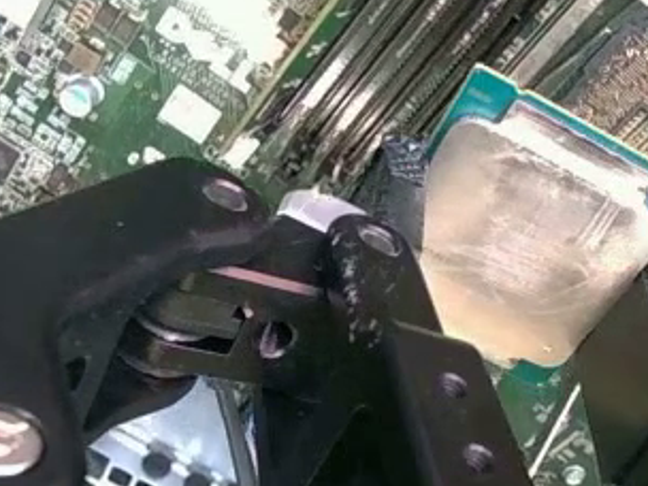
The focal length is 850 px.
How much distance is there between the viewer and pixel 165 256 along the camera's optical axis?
94mm

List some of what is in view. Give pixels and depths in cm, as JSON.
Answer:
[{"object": "cpu", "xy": [544, 229], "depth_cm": 14.0}]

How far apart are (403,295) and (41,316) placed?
0.043 meters

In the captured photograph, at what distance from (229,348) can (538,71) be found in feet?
0.435

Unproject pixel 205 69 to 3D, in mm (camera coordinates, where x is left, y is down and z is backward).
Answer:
(29, -44, -225)

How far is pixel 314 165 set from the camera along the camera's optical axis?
8.87 inches

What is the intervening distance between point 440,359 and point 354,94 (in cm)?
14.0

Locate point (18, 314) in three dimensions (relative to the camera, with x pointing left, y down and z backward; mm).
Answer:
(26, 6, -77)

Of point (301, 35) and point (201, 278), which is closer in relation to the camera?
point (201, 278)

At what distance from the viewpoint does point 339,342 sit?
4.02 inches

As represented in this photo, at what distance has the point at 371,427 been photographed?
0.087 m

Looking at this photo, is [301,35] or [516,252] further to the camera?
[301,35]

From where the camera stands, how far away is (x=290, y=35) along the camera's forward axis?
0.217 m

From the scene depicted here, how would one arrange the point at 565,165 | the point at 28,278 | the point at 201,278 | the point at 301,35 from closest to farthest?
the point at 28,278, the point at 201,278, the point at 565,165, the point at 301,35

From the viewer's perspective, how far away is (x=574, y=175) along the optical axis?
0.441 feet

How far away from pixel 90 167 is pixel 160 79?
0.035 metres

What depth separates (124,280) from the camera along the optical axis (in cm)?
8.8

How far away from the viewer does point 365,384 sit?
90mm
